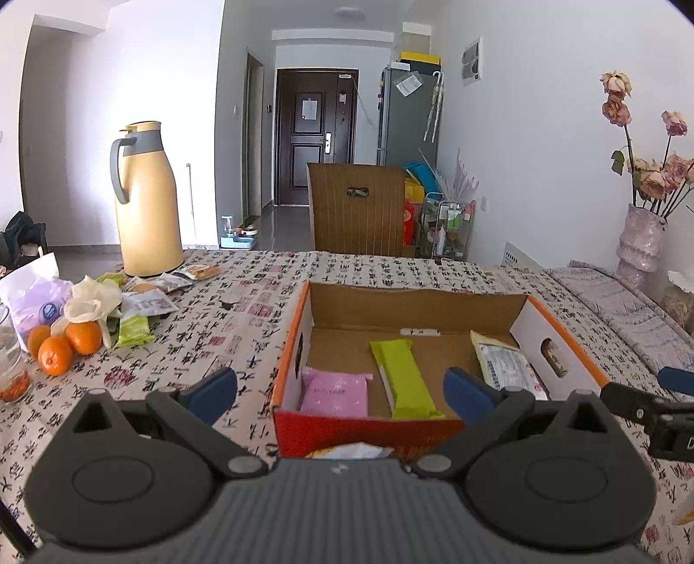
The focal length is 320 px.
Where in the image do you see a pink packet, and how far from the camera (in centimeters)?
[335,394], 30.4 centimeters

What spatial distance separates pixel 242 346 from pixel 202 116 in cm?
260.4

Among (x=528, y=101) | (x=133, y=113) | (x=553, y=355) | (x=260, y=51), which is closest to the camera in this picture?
(x=553, y=355)

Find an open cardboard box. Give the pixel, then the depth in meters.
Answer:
(416, 306), 0.430 meters

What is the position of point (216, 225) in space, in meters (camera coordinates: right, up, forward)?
(-1.103, 0.575, 2.681)

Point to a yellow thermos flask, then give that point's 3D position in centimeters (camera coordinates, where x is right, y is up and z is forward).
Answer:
(147, 201), at (-36.6, 16.8, 51.9)

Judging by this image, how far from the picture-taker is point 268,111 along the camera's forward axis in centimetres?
383.2

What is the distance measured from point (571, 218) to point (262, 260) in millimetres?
1121

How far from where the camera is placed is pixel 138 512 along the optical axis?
0.124ft

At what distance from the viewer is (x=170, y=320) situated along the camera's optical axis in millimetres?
437

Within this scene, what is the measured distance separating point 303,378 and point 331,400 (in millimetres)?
50

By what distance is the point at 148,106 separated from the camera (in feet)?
7.067

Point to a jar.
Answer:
(11, 369)

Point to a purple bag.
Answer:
[32,299]

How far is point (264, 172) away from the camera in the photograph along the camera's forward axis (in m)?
3.967

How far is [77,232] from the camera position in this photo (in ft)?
8.673

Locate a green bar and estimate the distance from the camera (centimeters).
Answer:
(405, 377), 32.5 centimeters

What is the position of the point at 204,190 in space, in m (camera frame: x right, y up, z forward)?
(-1.179, 0.862, 2.537)

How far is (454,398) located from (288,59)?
16.394 feet

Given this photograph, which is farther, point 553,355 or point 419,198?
point 419,198

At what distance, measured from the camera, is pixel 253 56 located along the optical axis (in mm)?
2862

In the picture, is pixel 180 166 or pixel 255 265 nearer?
pixel 255 265

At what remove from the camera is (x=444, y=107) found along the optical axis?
2529mm
